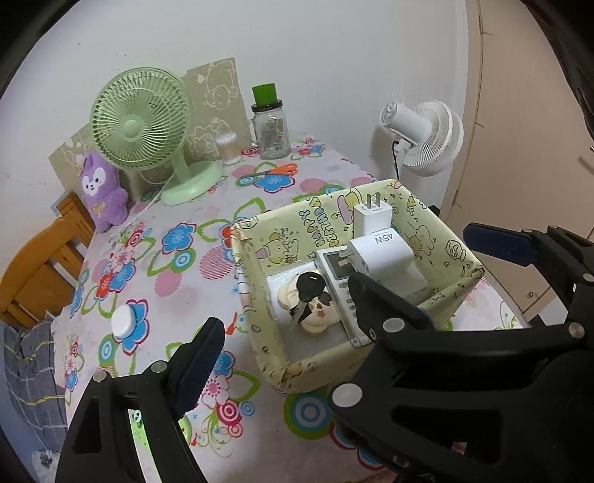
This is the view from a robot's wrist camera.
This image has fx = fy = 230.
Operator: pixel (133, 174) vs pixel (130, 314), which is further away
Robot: Pixel (133, 174)
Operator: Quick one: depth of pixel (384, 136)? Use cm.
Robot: 75.2 centimetres
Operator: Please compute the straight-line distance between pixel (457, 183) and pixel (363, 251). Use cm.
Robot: 121.3 centimetres
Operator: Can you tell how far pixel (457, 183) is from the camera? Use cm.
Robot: 100.2 centimetres
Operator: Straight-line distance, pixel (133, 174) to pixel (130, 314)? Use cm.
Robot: 44.7 centimetres
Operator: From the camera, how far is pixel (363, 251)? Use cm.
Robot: 21.5 centimetres
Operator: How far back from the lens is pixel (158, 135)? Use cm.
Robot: 29.9 centimetres
